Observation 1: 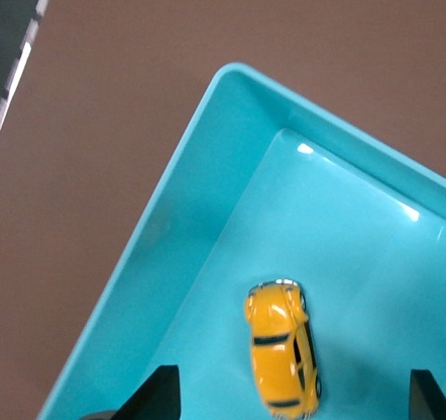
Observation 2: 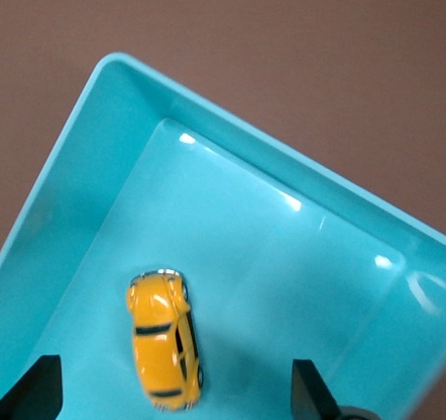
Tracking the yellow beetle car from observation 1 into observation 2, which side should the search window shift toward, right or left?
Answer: left
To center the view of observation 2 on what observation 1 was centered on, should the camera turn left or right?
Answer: left
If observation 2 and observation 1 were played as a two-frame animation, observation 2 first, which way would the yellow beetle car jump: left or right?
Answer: right
